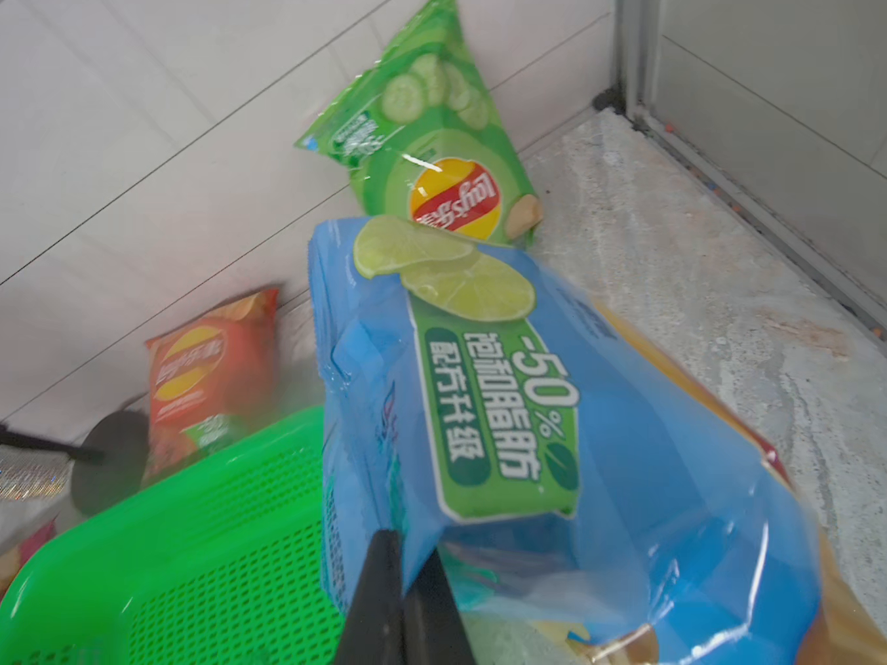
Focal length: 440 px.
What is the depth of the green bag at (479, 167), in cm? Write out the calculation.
Physical size ≈ 17.9 cm
Opposite edges: (375, 66), (536, 223)
Size in pixels = sqrt((536 - 375)^2 + (223 - 66)^2) = 225 px
Depth = focal length * physical size / size in pixels = 440 * 17.9 / 225 = 35.0 cm
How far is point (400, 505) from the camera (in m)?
0.078
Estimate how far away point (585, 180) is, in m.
0.427
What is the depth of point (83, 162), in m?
0.347
